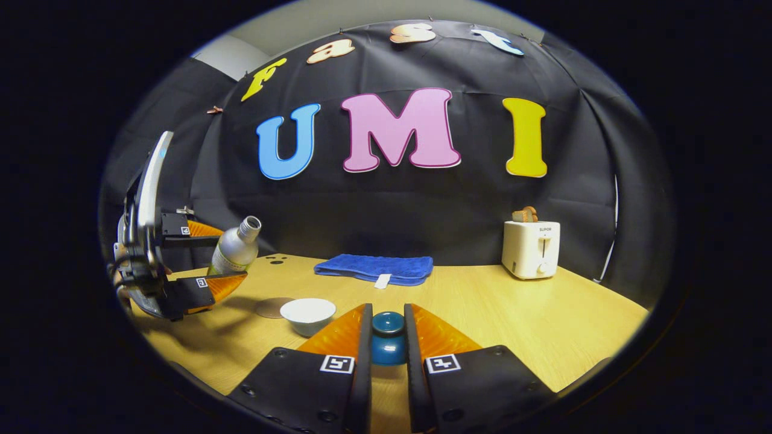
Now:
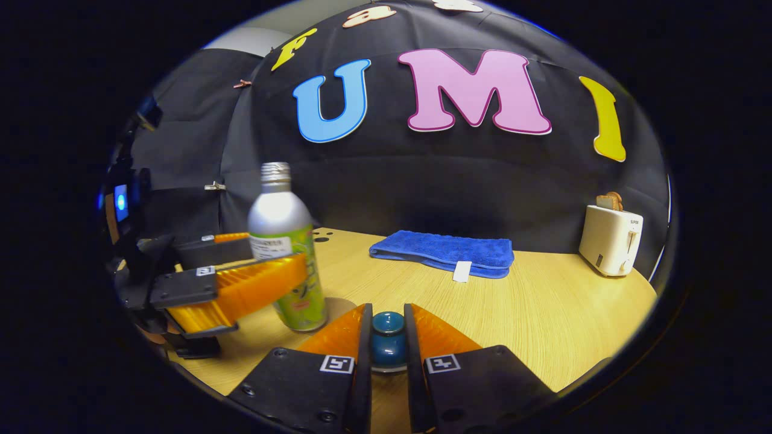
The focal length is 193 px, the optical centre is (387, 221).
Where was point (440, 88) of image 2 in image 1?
[370, 133]
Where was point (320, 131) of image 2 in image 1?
[276, 169]
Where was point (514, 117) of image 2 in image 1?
[426, 154]
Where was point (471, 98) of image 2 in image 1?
[394, 141]
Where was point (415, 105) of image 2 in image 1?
[349, 149]
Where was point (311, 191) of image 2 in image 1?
[268, 221]
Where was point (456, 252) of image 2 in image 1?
[381, 268]
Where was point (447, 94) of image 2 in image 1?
[374, 138]
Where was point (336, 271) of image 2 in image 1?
[286, 284]
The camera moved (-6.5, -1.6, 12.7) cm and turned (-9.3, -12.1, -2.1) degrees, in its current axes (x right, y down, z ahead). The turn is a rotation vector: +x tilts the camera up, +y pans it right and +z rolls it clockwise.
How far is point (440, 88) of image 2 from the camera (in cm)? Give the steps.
Same point in image 1: (370, 133)
Lens distortion: too large to triangulate
Estimated depth ≈ 37.0 cm
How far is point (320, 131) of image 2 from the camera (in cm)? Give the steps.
Same point in image 1: (276, 169)
Lens distortion: too large to triangulate
Estimated depth ≈ 57.8 cm
